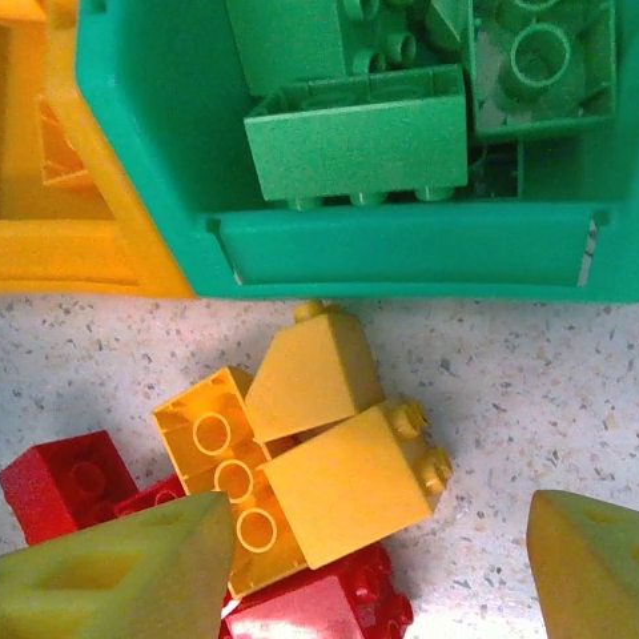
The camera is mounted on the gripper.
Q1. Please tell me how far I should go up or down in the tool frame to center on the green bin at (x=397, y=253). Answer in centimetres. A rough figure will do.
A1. up: 3

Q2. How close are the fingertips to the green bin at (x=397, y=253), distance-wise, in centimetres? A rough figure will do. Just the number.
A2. 6

